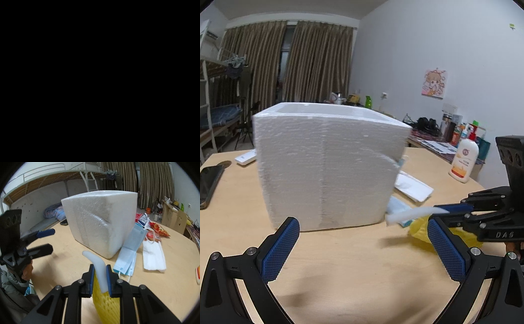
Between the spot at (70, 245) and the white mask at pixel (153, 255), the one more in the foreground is the white mask at pixel (153, 255).
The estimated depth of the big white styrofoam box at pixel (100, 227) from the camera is 163 mm.
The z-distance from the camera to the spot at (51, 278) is 178 mm.
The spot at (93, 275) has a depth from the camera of 91 mm.
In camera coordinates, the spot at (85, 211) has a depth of 162 mm.
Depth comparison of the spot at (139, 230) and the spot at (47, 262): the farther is the spot at (47, 262).
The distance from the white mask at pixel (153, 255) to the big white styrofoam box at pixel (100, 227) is 172 mm.
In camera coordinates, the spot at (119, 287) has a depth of 71 mm.
